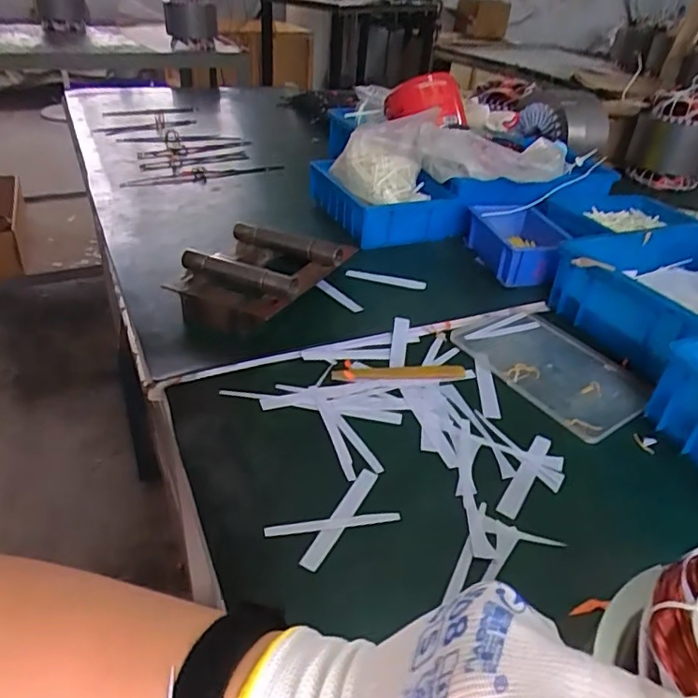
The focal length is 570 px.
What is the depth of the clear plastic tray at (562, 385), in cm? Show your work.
Edge pixels: (484, 317), (628, 422)
Physical span ≈ 18.1 cm
Span in pixels = sqrt((628 - 484)^2 + (422 - 317)^2) = 178 px
Distance from the camera = focal length * physical span / span in pixels = 570 * 18.1 / 178 = 58.0 cm
